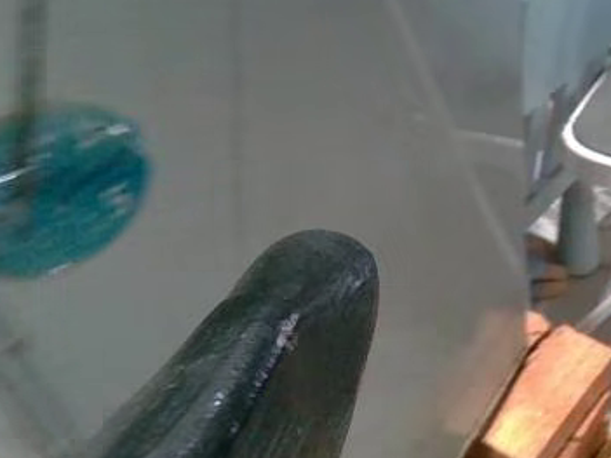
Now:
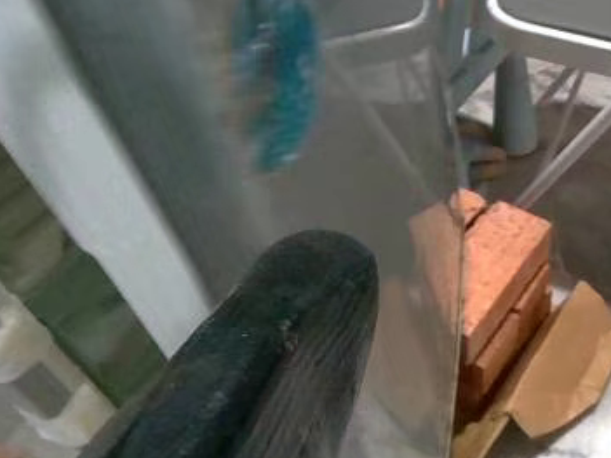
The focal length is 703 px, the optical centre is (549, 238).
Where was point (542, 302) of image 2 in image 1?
[600, 429]
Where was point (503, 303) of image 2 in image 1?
[563, 432]
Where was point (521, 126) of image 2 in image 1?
[583, 245]
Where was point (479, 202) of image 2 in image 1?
[543, 326]
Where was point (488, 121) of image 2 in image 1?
[552, 238]
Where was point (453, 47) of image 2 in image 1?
[527, 172]
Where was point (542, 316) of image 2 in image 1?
[599, 444]
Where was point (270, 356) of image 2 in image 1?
on the gripper
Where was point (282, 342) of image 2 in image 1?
on the gripper
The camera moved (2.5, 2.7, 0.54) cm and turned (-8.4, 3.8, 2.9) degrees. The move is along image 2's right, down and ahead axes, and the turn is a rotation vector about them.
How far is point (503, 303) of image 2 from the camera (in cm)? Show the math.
Same point in image 1: (563, 432)
Lens distortion: small
With the camera's turn undone = (563, 432) rotated by (8.4, -3.8, -2.9) degrees = (524, 325)
Parallax in y = 325 − 303 = 22 px
Pixels from centre = 325 − 238 = 87 px
Depth = (focal length × move down − pixels from centre × move ahead) ÷ parallax = (703 × 2.7 − 87 × 0.54) ÷ 22 = (1898.1 − 46.98) ÷ 22 = 1851.12 ÷ 22 = 84.1 cm
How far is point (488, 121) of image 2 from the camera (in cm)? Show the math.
Same point in image 1: (552, 238)
Lens distortion: small
With the camera's turn undone = (552, 238) rotated by (8.4, -3.8, -2.9) degrees = (502, 135)
Parallax in x = 502 − 488 = 14 px
Pixels from centre = 502 − 549 = -47 px
Depth = (focal length × move right − pixels from centre × move ahead) ÷ parallax = (703 × 2.5 − (-47) × 0.54) ÷ 14 = (1757.5 − (-25.38)) ÷ 14 = 1782.88 ÷ 14 = 127.3 cm
